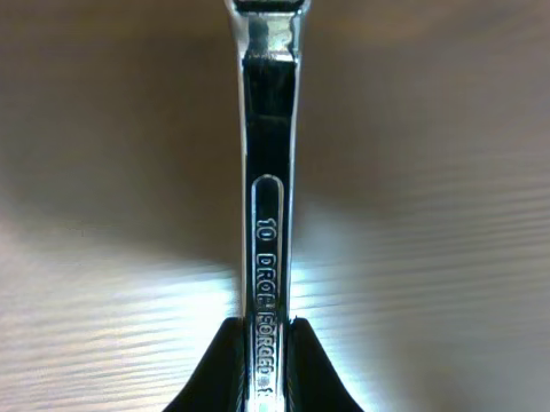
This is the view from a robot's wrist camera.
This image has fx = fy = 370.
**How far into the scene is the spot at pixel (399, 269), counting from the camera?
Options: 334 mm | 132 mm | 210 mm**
132 mm

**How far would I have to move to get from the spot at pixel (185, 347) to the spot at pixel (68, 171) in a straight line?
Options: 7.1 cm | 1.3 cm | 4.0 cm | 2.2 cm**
7.1 cm

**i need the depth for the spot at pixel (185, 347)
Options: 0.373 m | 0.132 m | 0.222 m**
0.132 m

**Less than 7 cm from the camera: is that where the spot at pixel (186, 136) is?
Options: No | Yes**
No

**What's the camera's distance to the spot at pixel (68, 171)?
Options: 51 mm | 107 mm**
107 mm

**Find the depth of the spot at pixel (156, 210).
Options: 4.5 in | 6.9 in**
4.5 in

